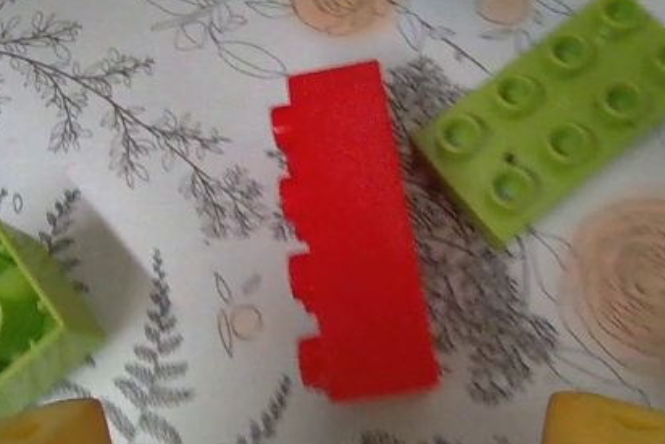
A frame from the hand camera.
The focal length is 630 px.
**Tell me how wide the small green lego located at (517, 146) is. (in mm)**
30 millimeters

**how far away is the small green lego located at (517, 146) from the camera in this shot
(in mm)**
139 millimeters

